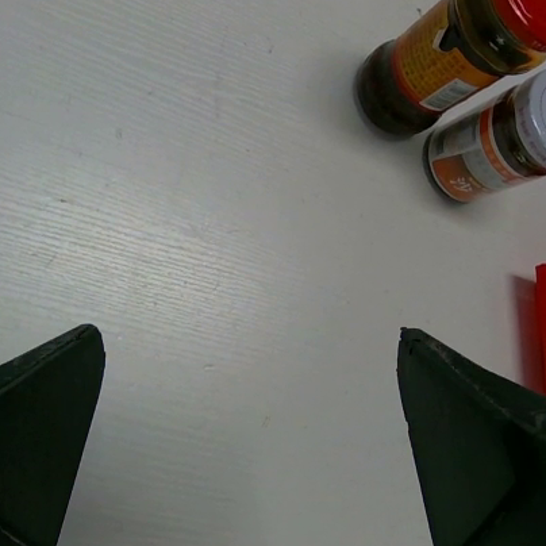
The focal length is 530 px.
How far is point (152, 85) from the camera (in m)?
0.318
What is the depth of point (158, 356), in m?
0.300
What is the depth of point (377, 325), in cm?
35.9
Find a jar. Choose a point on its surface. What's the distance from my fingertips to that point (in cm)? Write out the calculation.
Where the fingertips would meet: at (247, 339), depth ≈ 14.9 cm
Jar: at (537, 131), depth ≈ 30.8 cm
Forward = object depth - fingertip depth = 30.8 - 14.9 = 15.9 cm
Right of the fingertips ≈ 16.3 cm
Down from the fingertips ≈ -10.3 cm
Distance = √(forward² + right² + down²) = √(15.9² + 16.3² + (-10.3)²) = 25.0 cm
